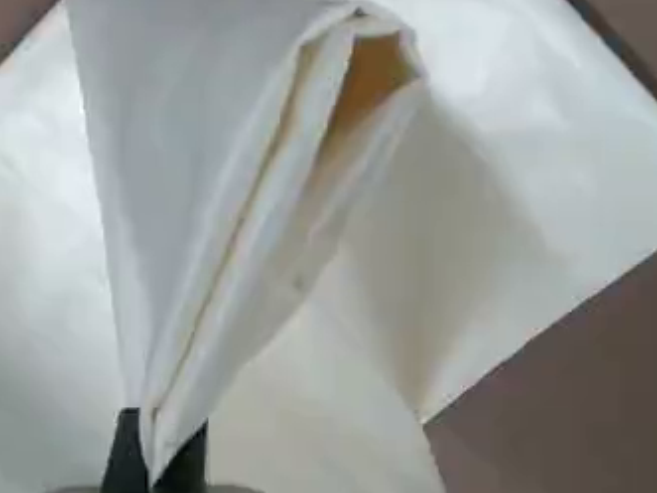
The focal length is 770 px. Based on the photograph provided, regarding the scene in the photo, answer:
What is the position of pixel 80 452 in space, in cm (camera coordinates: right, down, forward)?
(-11.9, 9.8, 36.4)

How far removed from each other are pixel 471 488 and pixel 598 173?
0.155 m

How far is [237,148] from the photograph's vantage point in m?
0.134

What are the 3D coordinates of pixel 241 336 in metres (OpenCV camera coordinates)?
(-0.016, 0.016, 0.136)

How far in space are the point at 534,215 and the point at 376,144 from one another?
202mm

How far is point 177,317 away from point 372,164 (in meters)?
0.048

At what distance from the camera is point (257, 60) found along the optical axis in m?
0.139

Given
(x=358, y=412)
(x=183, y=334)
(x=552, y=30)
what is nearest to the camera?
(x=183, y=334)

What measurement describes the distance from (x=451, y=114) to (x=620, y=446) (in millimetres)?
169

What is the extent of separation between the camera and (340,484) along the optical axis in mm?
353

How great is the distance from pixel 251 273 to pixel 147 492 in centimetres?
3.9

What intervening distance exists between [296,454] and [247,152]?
0.788ft

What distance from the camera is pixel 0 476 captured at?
36.9cm

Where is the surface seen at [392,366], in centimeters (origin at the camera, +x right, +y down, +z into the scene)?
(2.6, 5.2, 35.3)

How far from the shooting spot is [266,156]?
0.134 metres

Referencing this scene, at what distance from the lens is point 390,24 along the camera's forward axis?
15.6 cm

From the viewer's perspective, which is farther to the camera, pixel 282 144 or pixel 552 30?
pixel 552 30

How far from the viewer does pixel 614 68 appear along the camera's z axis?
0.320 meters

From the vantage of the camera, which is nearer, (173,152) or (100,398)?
(173,152)

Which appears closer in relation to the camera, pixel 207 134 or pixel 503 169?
pixel 207 134

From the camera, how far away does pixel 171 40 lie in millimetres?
158

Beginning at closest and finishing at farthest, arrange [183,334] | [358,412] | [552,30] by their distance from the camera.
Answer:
[183,334] → [552,30] → [358,412]

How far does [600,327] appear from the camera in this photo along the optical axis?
357 millimetres
